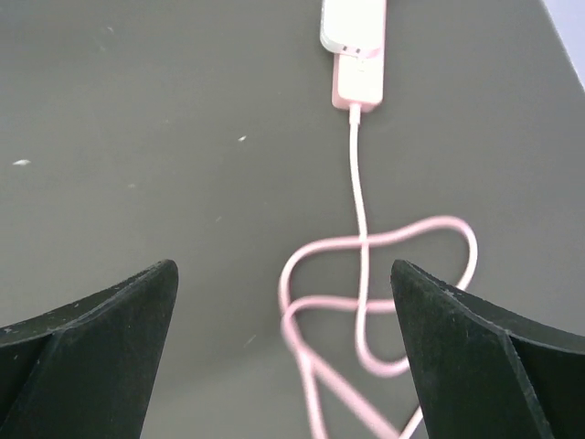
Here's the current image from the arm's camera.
How far must I translate sideways so my jaws align with the pink socket strip? No need to be exact. Write numbers in words.
Right: two centimetres

